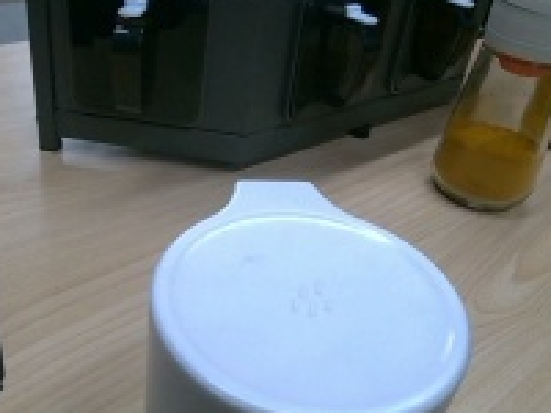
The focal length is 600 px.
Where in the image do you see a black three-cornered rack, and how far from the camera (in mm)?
(230, 23), 367 mm

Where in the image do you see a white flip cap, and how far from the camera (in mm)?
(307, 364), 107 mm

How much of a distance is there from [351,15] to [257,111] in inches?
3.41

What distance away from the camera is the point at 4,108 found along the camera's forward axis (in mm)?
464

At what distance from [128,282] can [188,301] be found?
20.8 cm

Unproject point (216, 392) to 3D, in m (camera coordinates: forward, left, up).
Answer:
(0.099, 0.010, -0.031)

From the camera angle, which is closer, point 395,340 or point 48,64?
point 395,340

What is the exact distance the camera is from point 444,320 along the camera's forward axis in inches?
4.79

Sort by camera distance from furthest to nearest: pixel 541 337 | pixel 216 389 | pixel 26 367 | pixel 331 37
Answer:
pixel 331 37, pixel 541 337, pixel 26 367, pixel 216 389

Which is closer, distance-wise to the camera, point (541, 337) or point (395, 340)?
point (395, 340)

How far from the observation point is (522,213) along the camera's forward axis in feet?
1.37

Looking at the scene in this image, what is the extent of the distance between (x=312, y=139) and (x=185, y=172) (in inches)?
4.14

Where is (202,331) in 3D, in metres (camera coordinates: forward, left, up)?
(0.109, 0.014, -0.023)

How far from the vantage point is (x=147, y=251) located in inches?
13.24

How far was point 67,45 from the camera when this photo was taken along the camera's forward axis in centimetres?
36.9

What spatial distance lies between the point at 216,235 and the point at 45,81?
299 mm

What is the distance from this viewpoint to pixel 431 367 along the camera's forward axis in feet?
0.36

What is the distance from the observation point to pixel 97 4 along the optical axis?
0.35 meters

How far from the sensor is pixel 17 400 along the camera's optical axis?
0.24 meters
